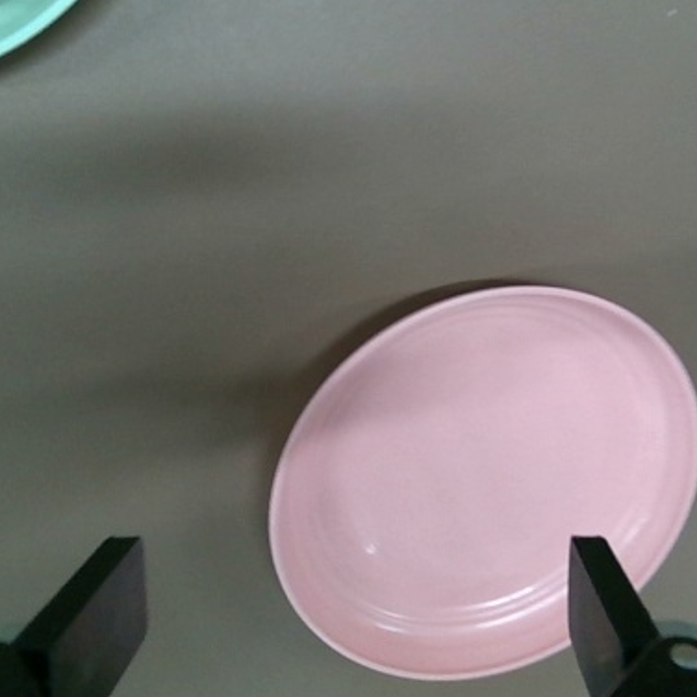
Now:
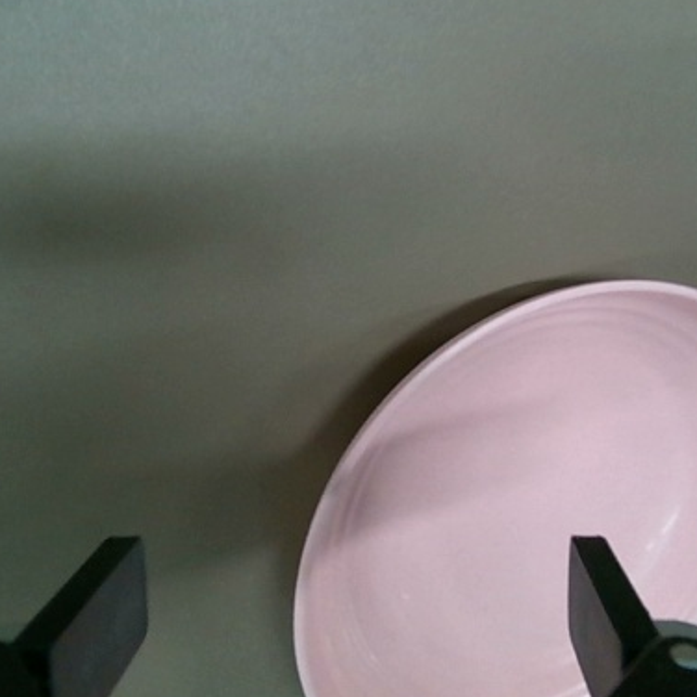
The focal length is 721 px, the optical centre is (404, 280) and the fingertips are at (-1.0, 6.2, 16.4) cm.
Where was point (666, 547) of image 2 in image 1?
[580, 499]
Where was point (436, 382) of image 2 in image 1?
[402, 342]
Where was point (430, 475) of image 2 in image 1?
[389, 414]
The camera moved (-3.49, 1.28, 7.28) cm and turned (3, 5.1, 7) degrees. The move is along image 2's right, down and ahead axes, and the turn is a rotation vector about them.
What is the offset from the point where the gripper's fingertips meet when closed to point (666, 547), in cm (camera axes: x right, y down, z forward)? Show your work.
In image 1: (580, 499)
Lens distortion: small
Corrected for the turn = (580, 499) rotated by (-3, -5.1, -7) degrees = (543, 517)
Shift in x = 543 - 666 = -123 px
Pixels from centre = 543 - 404 = 139 px
Depth = (focal length · move right - pixels from centre · move ahead) / shift = (721 · (-3.49) - 139 · 7.28) / (-123) = (-2516.29 - 1011.92) / (-123) = -3528.21 / (-123) = 28.7 cm
Right of the camera = (x - centre x) · depth / focal length = (666 - 404) · 28.7 / 721 = 10.4 cm
Down from the camera = (y - centre y) · depth / focal length = (547 - 280) · 28.7 / 721 = 10.6 cm
From the fingertips = (right, down, depth) - fingertips = (10.4, 10.6, 28.7) - (-1.0, 6.2, 16.4) = (11.4, 4.4, 12.3) cm
Between the fingers? no
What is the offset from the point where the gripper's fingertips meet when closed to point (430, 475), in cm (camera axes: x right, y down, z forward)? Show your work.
In image 1: (389, 414)
Lens distortion: small
Corrected for the turn = (389, 414) rotated by (-3, -5.1, -7) degrees = (343, 459)
Shift in x = 343 - 430 = -87 px
Pixels from centre = 343 - 404 = -61 px
Depth = (focal length · move right - pixels from centre · move ahead) / shift = (721 · (-3.49) - (-61) · 7.28) / (-87) = (-2516.29 - (-444.08)) / (-87) = -2072.21 / (-87) = 23.8 cm
Right of the camera = (x - centre x) · depth / focal length = (430 - 404) · 23.8 / 721 = 0.9 cm
Down from the camera = (y - centre y) · depth / focal length = (475 - 280) · 23.8 / 721 = 6.4 cm
From the fingertips = (right, down, depth) - fingertips = (0.9, 6.4, 23.8) - (-1.0, 6.2, 16.4) = (1.9, 0.2, 7.4) cm
Between the fingers? no
